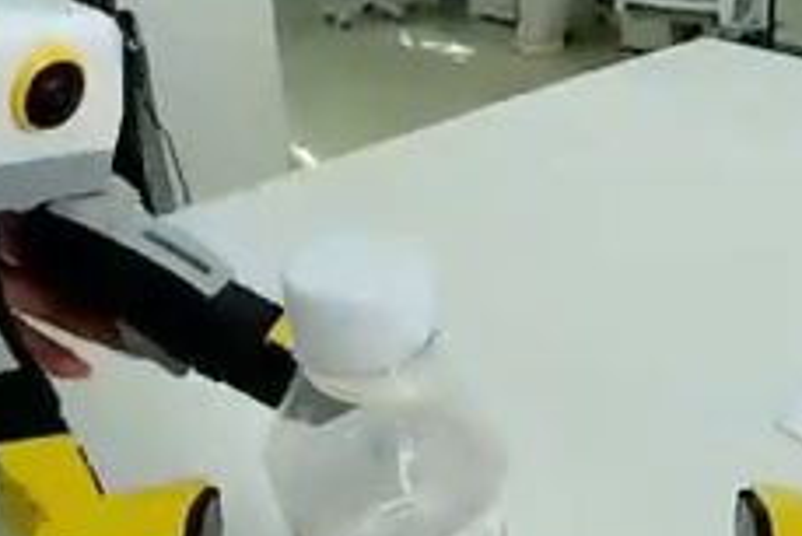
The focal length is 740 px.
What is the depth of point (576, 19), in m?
3.903
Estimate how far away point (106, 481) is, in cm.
30.3
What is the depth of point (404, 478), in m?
0.151
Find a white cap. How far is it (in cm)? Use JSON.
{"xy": [358, 292], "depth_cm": 14.1}
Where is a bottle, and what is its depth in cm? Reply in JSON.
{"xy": [390, 474], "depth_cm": 15.1}
